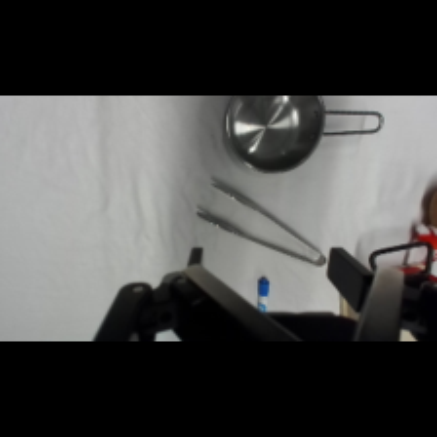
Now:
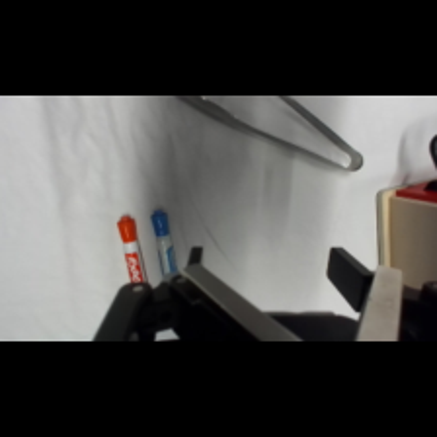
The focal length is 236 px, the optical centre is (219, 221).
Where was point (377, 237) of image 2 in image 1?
[340, 306]
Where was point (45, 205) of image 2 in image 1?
[115, 278]
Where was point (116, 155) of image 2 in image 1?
[161, 250]
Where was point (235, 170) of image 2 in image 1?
[238, 260]
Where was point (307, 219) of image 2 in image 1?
[288, 292]
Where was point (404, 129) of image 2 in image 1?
[359, 237]
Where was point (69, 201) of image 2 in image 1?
[130, 276]
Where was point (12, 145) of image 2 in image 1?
[100, 243]
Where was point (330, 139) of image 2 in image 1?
[305, 242]
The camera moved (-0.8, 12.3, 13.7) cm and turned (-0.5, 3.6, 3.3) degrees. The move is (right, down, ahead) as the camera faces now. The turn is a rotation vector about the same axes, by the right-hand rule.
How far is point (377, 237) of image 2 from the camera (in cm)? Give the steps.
Same point in image 1: (340, 306)
Lens distortion: small
Corrected for the turn = (340, 306) rotated by (0.5, -3.6, -3.3) degrees = (326, 295)
Parallax in y = 295 - 237 = 58 px
Pixels from centre = 295 - 221 = 74 px
Depth = (focal length * move down - pixels from centre * move ahead) / parallax = (236 * 12.3 - 74 * 13.7) / 58 = (2902.8 - 1013.8) / 58 = 1889 / 58 = 32.6 cm
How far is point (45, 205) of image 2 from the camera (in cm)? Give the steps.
Same point in image 1: (115, 278)
Lens distortion: small
Corrected for the turn = (115, 278) rotated by (0.5, -3.6, -3.3) degrees = (101, 284)
Parallax in y = 284 - 205 = 79 px
Pixels from centre = 284 - 221 = 63 px
Depth = (focal length * move down - pixels from centre * move ahead) / parallax = (236 * 12.3 - 63 * 13.7) / 79 = (2902.8 - 863.1) / 79 = 2039.7 / 79 = 25.8 cm
